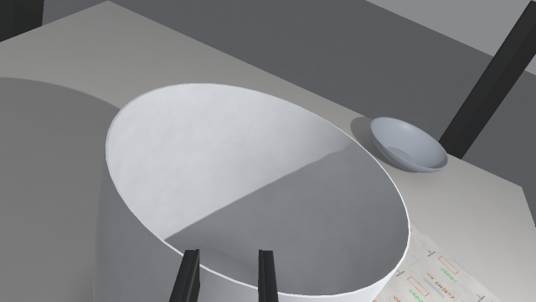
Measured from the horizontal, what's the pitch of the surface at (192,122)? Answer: 87 deg.
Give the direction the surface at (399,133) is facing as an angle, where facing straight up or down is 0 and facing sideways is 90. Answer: 40 deg.
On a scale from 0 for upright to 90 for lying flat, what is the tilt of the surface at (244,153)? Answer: 5 deg.
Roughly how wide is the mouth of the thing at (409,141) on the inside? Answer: 16.1 cm.
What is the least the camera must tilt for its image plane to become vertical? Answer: 32 deg.
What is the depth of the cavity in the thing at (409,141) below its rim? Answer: 4.0 cm.
